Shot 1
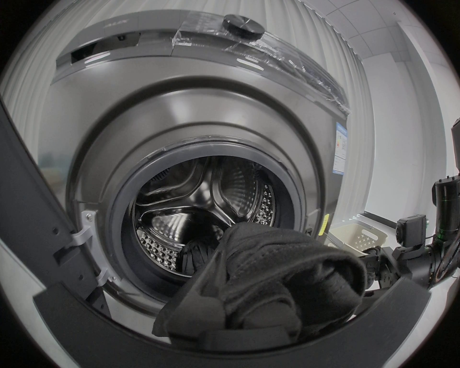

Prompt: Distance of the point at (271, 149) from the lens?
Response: The point at (271, 149) appears at a camera distance of 16.5 centimetres.

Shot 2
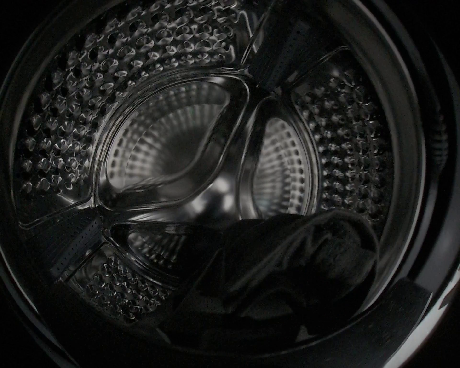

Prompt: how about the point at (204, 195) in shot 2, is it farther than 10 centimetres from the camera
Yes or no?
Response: yes

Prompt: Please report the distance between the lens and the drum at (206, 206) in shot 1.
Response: The photo places the drum at (206, 206) in shot 1 at a depth of 45.0 centimetres.

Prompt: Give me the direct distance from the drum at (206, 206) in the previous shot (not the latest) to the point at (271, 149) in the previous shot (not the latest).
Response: The distance of the drum at (206, 206) in the previous shot (not the latest) from the point at (271, 149) in the previous shot (not the latest) is about 34.5 centimetres.

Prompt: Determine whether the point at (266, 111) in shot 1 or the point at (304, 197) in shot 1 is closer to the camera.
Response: Of the point at (266, 111) in shot 1 and the point at (304, 197) in shot 1, nearest the camera position is the point at (266, 111) in shot 1.

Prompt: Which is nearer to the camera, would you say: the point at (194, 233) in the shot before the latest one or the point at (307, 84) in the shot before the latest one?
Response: In the comparison between the point at (194, 233) in the shot before the latest one and the point at (307, 84) in the shot before the latest one, the closer to the camera is the point at (307, 84) in the shot before the latest one.

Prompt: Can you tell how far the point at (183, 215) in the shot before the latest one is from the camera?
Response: The scene depth at the point at (183, 215) in the shot before the latest one is 44.7 centimetres.

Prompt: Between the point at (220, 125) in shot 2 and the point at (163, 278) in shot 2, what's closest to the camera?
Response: Looking at the point at (220, 125) in shot 2 and the point at (163, 278) in shot 2, what sits nearer the lens is the point at (220, 125) in shot 2.

